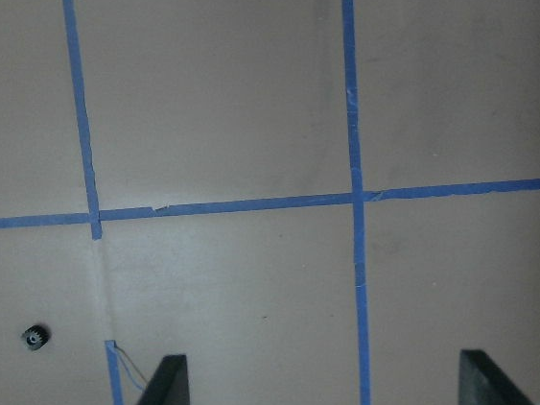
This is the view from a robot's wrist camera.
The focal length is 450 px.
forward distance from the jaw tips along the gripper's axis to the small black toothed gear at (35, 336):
259mm
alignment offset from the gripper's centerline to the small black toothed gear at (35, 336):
257mm left, 102mm down
